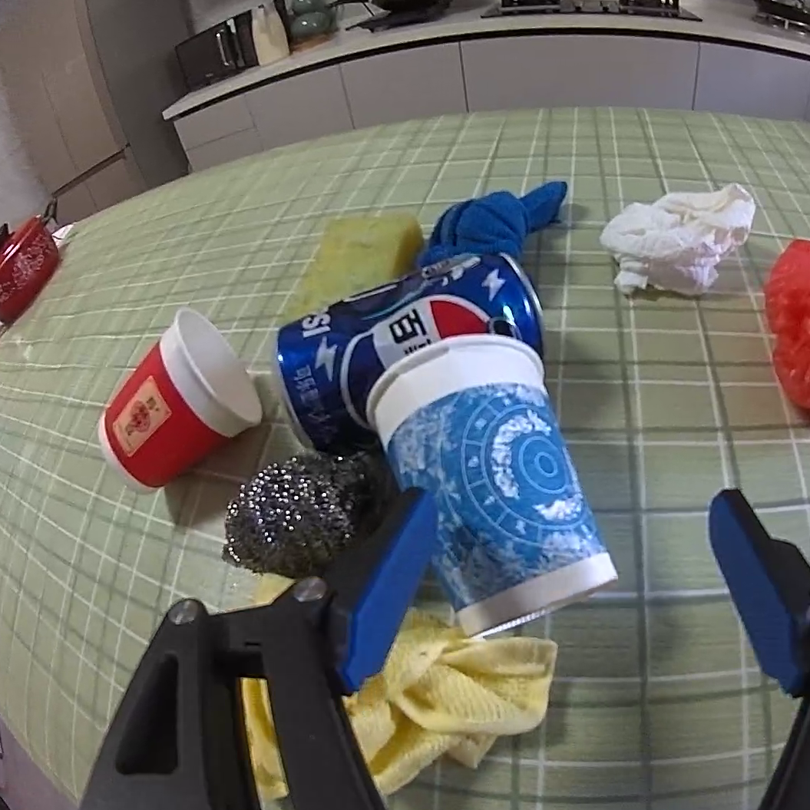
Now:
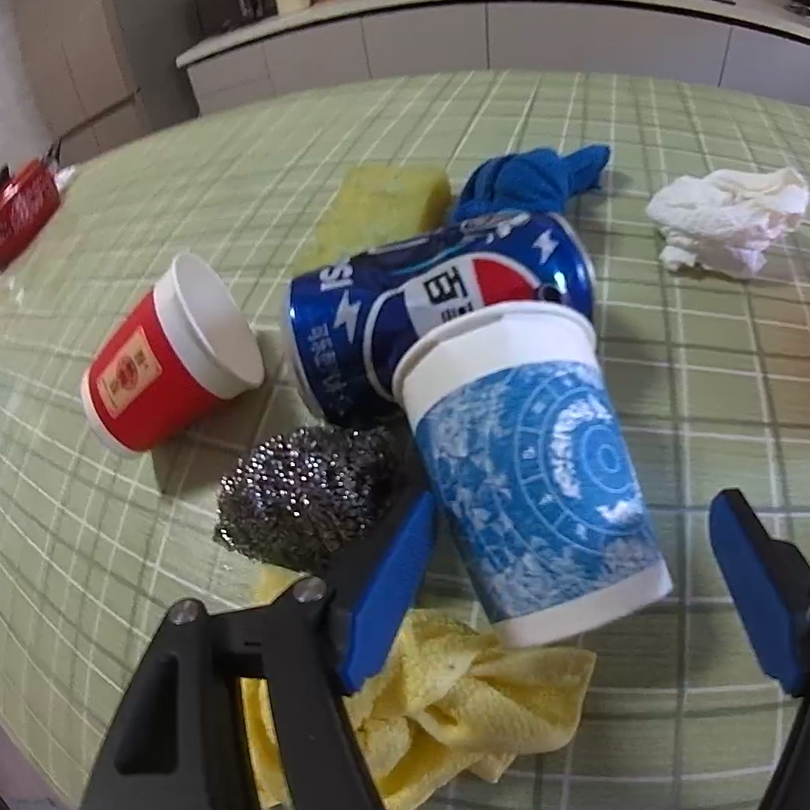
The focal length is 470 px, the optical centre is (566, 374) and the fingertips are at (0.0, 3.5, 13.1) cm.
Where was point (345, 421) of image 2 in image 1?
[330, 448]
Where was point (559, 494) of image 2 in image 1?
[500, 495]
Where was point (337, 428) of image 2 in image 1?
[324, 455]
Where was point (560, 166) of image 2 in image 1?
[516, 207]
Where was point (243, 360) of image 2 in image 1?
[242, 402]
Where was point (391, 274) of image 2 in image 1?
[363, 319]
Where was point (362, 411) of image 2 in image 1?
[345, 439]
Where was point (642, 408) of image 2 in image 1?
[597, 423]
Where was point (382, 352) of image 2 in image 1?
[358, 387]
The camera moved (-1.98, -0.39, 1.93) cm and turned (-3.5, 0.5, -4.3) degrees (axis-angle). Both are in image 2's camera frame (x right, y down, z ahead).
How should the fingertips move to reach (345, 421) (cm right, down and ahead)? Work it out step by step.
In image 1: (330, 448)
Lens distortion: too large to triangulate
Depth by eye ≈ 14.5 cm
Right of the camera ≈ -7.4 cm
Down from the camera ≈ 1.6 cm
Offset = (right, down, depth) − fingertips = (-7.4, 1.6, 14.5) − (0.0, 3.5, 13.1) = (-7.4, -1.9, 1.4) cm
Would closing now pinch that exact spot? no
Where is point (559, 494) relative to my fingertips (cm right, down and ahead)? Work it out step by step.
In image 1: (500, 495)
Lens distortion: small
With the camera's turn undone = (500, 495) rotated by (3.5, -0.5, 4.3) degrees = (489, 460)
Parallax in x = 489 − 559 = -70 px
Pixels from centre = 489 − 566 = -77 px
Depth = (focal length × move right − pixels from centre × move ahead) ÷ parallax = (470 × (-1.98) − (-77) × 1.93) ÷ (-70) = (-930.6 − (-148.61)) ÷ (-70) = -781.99 ÷ (-70) = 11.2 cm
Right of the camera = (x − centre x) × depth ÷ focal length = (559 − 566) × 11.2 ÷ 470 = -0.2 cm
Down from the camera = (y − centre y) × depth ÷ focal length = (494 − 374) × 11.2 ÷ 470 = 2.9 cm
Offset = (right, down, depth) − fingertips = (-0.2, 2.9, 11.2) − (0.0, 3.5, 13.1) = (-0.2, -0.6, -1.9) cm
Would closing now pinch that exact spot? maybe
